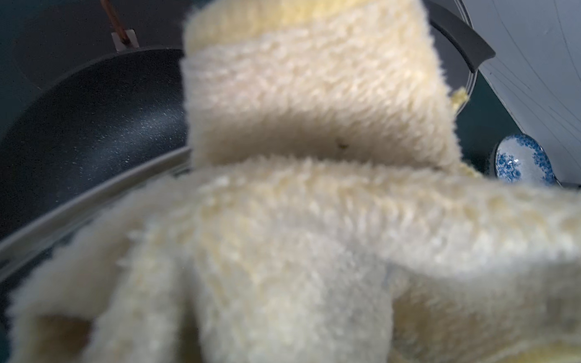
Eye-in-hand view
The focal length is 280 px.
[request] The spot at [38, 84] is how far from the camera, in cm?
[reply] 37 centimetres or so.
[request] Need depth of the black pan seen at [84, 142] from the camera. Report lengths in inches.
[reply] I'd estimate 13 inches.
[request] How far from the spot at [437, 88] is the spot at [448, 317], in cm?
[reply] Straight line: 5 centimetres.
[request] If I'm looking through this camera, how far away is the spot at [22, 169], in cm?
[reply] 28 centimetres.
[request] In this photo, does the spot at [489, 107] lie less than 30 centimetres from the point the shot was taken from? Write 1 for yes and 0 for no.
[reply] 0
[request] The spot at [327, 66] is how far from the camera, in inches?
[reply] It's about 2 inches away.
